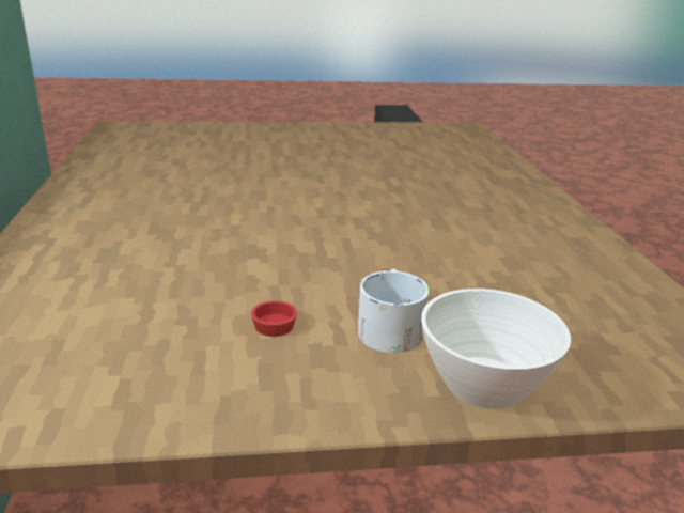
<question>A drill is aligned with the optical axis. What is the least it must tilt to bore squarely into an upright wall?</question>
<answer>27°</answer>
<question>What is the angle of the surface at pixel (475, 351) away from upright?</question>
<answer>32°</answer>
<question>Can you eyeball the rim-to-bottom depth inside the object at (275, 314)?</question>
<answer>1.4 centimetres</answer>
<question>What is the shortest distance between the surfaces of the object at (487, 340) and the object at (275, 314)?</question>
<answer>15.0 centimetres</answer>
